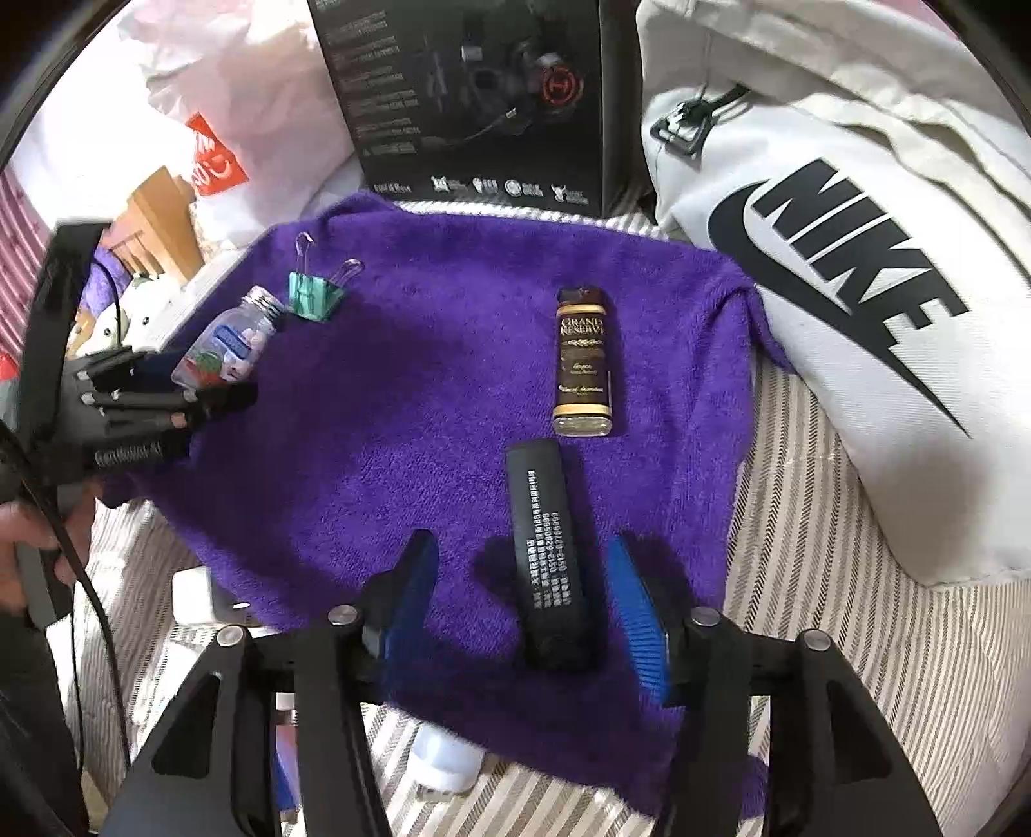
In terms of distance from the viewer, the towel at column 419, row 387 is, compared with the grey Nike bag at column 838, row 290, farther.
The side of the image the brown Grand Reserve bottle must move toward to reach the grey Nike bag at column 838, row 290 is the right.
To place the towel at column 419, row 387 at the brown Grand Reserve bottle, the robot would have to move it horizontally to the right in the image.
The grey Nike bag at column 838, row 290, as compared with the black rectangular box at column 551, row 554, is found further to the right in the image.
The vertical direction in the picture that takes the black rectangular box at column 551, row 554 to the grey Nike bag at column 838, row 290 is up.
